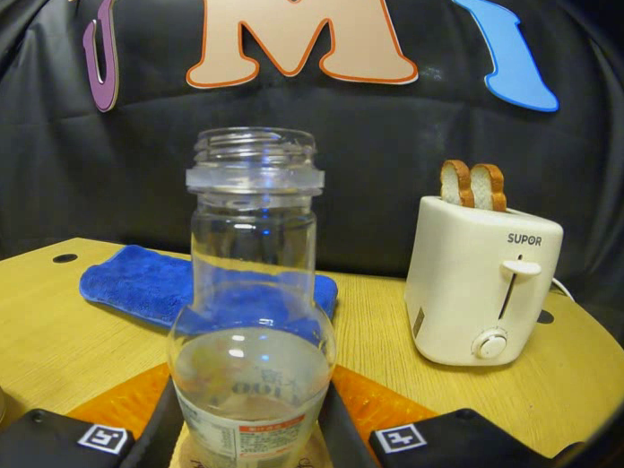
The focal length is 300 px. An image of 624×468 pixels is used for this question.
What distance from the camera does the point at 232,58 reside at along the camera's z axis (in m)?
0.38

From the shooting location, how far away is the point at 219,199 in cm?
7.9

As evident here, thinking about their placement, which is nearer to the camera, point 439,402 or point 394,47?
point 439,402

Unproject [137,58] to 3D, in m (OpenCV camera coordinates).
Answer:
(-0.325, -0.414, 0.391)

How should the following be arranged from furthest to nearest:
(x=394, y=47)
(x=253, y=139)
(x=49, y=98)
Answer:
(x=49, y=98), (x=394, y=47), (x=253, y=139)

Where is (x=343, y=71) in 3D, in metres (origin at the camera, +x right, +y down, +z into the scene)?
(0.061, -0.274, 0.363)

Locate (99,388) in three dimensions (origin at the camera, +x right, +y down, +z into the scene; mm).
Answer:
(-171, 152, 156)

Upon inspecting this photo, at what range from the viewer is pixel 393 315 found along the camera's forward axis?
1.176 feet

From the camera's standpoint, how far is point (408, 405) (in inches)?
3.72

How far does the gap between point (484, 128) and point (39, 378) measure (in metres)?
0.65

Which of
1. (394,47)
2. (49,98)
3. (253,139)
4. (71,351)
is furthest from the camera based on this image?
(49,98)

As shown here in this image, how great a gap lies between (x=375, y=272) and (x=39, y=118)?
0.96 m

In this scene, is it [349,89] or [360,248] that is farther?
[360,248]

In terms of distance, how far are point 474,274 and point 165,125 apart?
0.53 meters

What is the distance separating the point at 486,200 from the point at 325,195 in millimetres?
241

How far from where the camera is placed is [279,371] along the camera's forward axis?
0.08 metres

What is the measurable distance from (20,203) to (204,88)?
2.489 ft

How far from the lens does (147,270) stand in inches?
14.30

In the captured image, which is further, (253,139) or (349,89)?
(349,89)

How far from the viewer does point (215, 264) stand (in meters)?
0.08

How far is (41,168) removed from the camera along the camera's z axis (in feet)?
1.65

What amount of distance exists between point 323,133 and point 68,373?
46.7 centimetres

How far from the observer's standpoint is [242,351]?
8.2 centimetres
